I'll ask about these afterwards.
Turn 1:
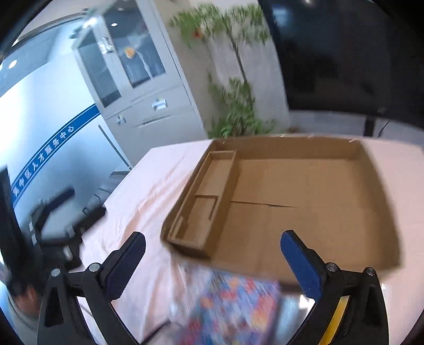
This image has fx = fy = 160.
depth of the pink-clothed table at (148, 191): 525 mm
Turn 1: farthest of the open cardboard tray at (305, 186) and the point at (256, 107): The point at (256, 107)
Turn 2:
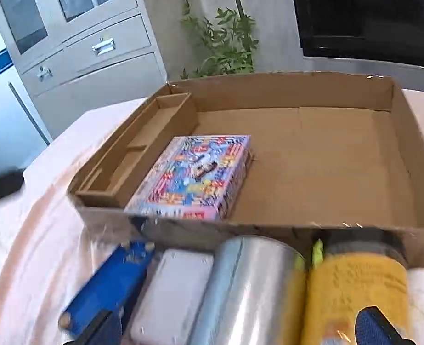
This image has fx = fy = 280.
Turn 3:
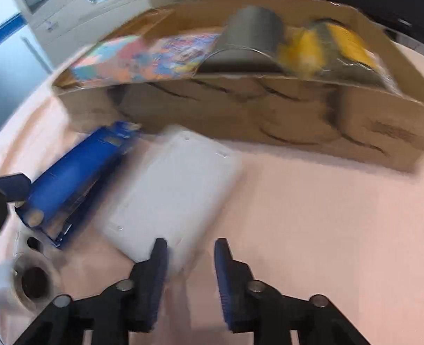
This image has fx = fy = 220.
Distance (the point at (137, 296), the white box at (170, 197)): 90 mm
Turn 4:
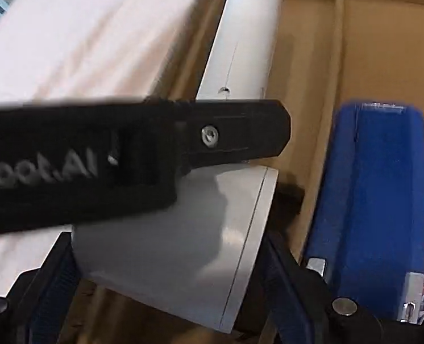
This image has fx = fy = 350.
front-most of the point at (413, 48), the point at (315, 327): The point at (315, 327)
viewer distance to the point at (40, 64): 357 mm
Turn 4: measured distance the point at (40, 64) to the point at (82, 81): 86 mm
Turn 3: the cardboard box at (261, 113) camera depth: 182 mm
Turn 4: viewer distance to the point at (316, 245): 147 mm
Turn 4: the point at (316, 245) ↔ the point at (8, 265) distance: 245 mm
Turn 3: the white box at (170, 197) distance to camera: 154 mm
